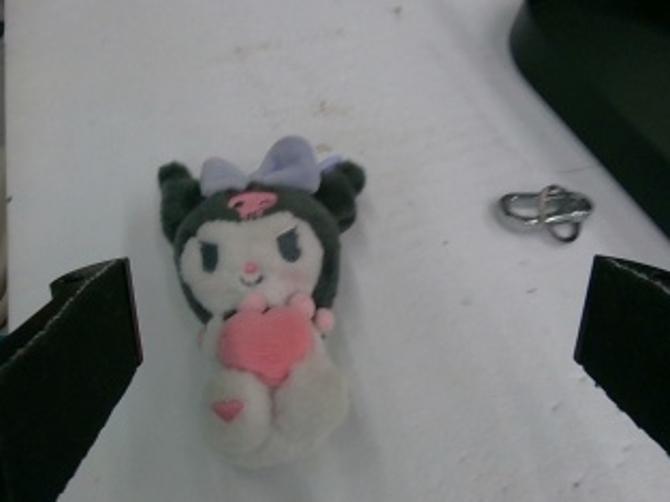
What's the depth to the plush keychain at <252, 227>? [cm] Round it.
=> 16 centimetres
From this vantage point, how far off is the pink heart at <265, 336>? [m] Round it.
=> 0.14 metres
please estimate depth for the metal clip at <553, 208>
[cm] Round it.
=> 23 centimetres
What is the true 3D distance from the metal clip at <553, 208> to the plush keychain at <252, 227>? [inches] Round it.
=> 6 inches
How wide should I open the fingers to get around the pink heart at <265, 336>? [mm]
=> 26 millimetres
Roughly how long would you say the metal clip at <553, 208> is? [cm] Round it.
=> 4 centimetres
